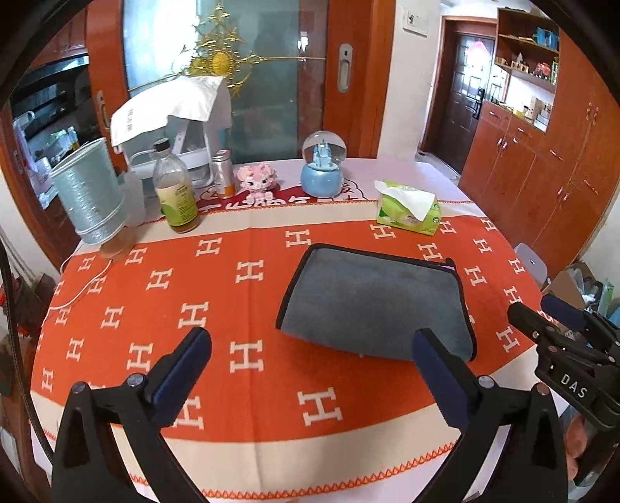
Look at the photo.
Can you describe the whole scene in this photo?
A black gripper with open jaws reaches over a table covered by an orange cloth with a white H pattern and cream borders, where a grey cloth lies flat. Toward the back of the table are a bottle, a pink figurine, a snow globe, a tissue pack and an appliance draped in white cloth. Behind it are wood-framed glass doors, a dark door and tall wooden cabinets.

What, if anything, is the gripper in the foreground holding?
The gripper is open and isn't holding anything.

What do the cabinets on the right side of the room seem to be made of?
Reddish-brown wood

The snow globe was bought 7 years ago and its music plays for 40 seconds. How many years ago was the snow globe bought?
7 years ago

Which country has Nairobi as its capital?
Kenya

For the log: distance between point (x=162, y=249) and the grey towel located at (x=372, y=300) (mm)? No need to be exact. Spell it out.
Four hundred thirteen millimetres

